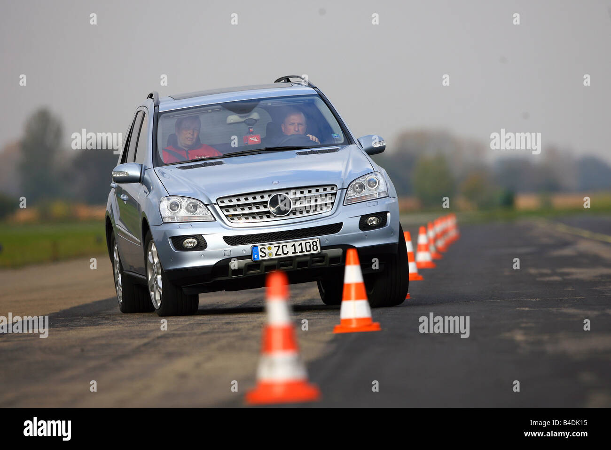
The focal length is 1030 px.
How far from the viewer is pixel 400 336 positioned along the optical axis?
7777 millimetres

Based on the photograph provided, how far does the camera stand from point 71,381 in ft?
21.5

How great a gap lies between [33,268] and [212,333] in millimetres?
21896

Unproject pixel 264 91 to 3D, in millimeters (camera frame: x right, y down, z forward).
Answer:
(-439, -1438, 11102)

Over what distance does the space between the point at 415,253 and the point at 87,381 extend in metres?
21.2

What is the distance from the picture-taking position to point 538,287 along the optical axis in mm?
12625

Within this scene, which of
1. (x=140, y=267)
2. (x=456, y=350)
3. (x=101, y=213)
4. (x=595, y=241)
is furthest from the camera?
(x=595, y=241)

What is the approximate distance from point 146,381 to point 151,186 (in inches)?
159

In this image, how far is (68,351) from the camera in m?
8.09

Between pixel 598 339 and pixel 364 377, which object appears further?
pixel 598 339

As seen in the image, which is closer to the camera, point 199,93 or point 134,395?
point 134,395

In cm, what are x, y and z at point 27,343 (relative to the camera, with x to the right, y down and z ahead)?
(-240, 102, 891)

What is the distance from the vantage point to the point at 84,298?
15.5 m

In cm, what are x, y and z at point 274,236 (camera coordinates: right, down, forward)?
(-28, 10, 934)

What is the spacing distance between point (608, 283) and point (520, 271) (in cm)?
317

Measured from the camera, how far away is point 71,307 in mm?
13711

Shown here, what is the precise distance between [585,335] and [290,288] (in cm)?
807

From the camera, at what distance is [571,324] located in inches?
326

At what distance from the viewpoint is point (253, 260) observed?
935cm

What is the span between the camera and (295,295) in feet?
43.9
